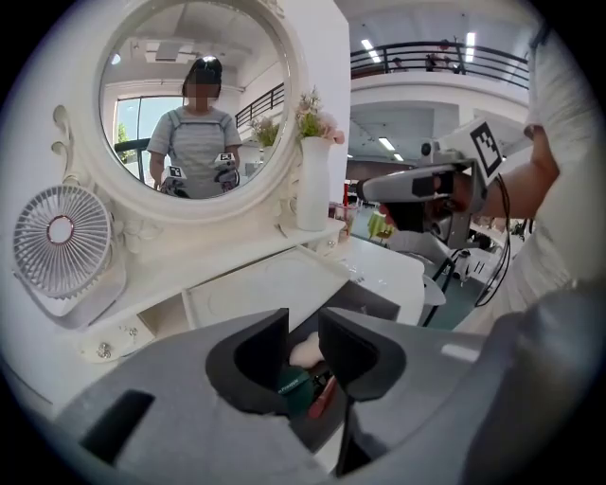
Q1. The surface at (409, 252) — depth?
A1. Approx. 97.3 centimeters

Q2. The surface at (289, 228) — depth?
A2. Approx. 39.7 centimeters

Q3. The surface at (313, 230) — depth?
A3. Approx. 39.2 centimeters

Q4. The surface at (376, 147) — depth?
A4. Approx. 397.2 centimeters

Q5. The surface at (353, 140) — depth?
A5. Approx. 391.3 centimeters

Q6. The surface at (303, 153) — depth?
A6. Approx. 34.0 centimeters

